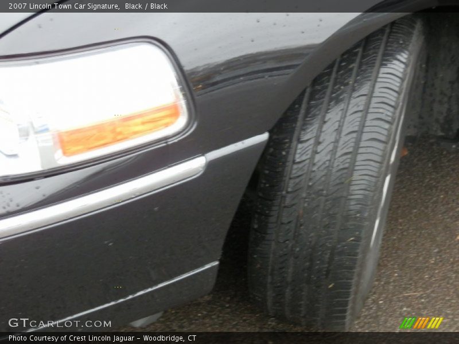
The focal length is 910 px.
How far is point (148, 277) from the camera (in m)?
1.591
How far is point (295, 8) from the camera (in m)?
1.526
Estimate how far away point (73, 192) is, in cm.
144.1
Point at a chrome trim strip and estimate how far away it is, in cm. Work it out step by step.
Position in the image: (132, 295)
Endpoints: (26, 331), (217, 264)
Size in the image = √((217 − 26)² + (331 − 264)²) = 202 px
Physical size ≈ 36.6 cm
Distance = focal length × physical size / size in the image = 910 × 36.6 / 202 = 164.9 cm
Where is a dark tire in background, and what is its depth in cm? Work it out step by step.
Position in the image: (333, 182)
Endpoints: (290, 319), (386, 26)
Size in the image = √((386 − 290)² + (319 − 26)²) = 308 px
Physical size ≈ 58.0 cm
Distance = focal length × physical size / size in the image = 910 × 58.0 / 308 = 171.4 cm
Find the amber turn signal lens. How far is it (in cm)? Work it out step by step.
Position in the image: (117, 129)
Endpoints: (61, 145), (179, 112)
Size in the image = √((179 − 61)² + (145 − 112)²) = 123 px
Physical size ≈ 19.6 cm
Distance = focal length × physical size / size in the image = 910 × 19.6 / 123 = 145.0 cm
